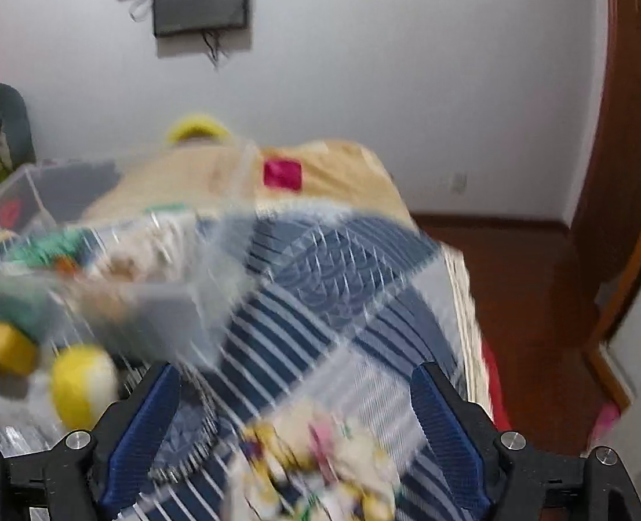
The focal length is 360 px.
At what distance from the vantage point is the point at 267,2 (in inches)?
47.10

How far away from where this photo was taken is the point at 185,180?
11.22 inches

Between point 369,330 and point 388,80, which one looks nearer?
point 369,330

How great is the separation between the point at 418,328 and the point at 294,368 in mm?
80

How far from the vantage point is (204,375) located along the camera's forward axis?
0.190 meters

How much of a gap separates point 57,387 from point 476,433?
17.9cm

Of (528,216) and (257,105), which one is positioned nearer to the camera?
(257,105)

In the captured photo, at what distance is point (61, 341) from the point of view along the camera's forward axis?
0.193m

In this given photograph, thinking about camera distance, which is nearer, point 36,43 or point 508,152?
point 36,43

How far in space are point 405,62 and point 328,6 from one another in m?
0.418

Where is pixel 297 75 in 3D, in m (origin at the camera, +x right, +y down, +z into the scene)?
(-0.085, -0.797, 1.394)

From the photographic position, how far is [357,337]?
8.11 inches

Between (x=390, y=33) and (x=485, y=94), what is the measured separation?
55.0 centimetres

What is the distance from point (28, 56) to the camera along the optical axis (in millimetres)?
1079

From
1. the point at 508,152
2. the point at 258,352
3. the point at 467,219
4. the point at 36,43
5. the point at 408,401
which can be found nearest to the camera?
the point at 408,401

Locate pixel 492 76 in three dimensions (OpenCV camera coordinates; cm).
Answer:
(84.9, -89.3, 143.3)

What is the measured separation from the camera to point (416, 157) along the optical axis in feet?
5.432

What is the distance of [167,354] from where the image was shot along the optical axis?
0.188 metres

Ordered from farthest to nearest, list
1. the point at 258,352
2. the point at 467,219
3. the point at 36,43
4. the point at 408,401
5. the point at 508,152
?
the point at 467,219
the point at 508,152
the point at 36,43
the point at 258,352
the point at 408,401

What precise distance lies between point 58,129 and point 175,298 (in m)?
1.819

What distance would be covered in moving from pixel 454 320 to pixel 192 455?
0.677 ft

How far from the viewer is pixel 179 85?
4.417ft

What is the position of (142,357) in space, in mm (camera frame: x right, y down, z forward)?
(-108, 59, 194)
